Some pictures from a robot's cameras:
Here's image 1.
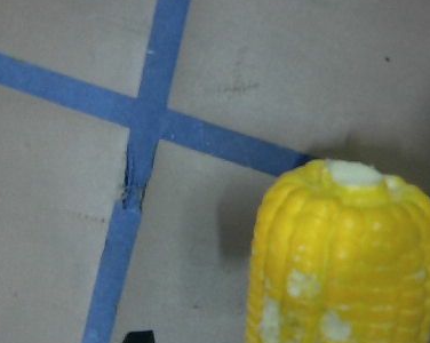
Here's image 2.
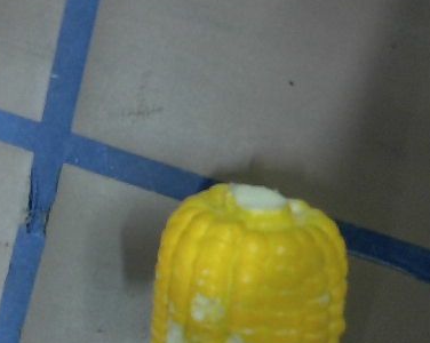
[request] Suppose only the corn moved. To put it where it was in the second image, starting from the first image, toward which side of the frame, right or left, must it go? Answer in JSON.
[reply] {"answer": "left"}
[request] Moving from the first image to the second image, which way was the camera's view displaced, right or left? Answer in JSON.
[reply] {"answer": "right"}
